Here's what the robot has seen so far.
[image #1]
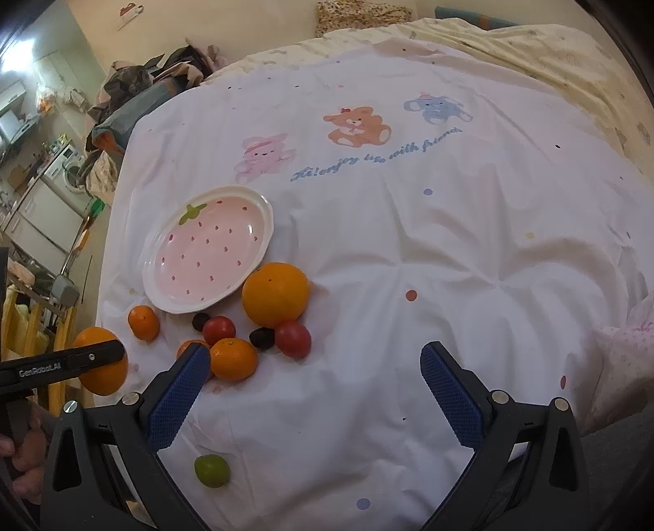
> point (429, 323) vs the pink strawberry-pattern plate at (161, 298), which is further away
the pink strawberry-pattern plate at (161, 298)
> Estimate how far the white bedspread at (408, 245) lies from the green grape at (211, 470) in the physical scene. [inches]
10.8 in
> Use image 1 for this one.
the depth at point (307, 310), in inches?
9.2 in
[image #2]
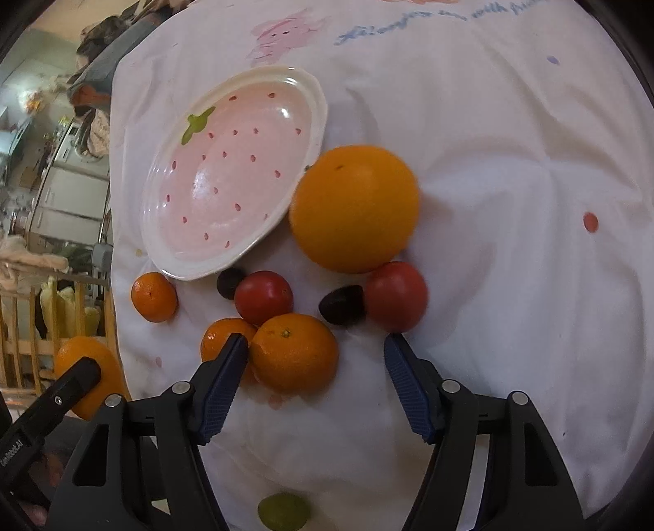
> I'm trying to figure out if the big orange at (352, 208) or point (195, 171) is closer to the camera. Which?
the big orange at (352, 208)
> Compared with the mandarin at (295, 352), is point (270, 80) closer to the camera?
no
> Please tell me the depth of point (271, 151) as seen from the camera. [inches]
7.1 in
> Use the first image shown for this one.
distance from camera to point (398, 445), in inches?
5.9 in
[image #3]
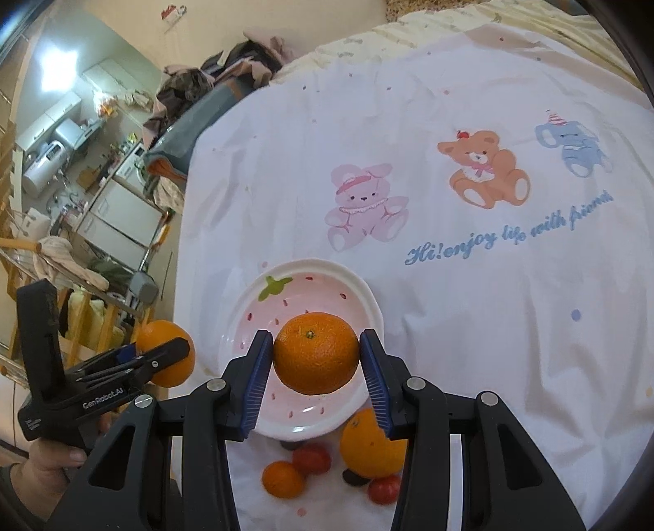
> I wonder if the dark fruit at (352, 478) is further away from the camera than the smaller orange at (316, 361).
yes
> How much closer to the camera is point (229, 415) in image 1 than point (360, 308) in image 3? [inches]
2.6 in
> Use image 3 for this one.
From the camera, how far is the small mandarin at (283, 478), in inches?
6.7 in
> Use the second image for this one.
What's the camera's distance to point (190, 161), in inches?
8.5 in
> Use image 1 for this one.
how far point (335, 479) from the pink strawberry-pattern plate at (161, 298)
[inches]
10.5 in
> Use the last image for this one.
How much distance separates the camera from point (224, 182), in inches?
17.7 in
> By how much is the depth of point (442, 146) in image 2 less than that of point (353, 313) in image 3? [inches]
5.4 in
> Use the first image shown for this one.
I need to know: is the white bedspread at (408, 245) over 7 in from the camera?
yes
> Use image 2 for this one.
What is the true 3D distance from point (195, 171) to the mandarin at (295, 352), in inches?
8.1 in
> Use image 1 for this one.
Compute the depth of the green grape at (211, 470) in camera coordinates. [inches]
5.4 in
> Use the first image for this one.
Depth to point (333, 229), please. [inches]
10.9 in
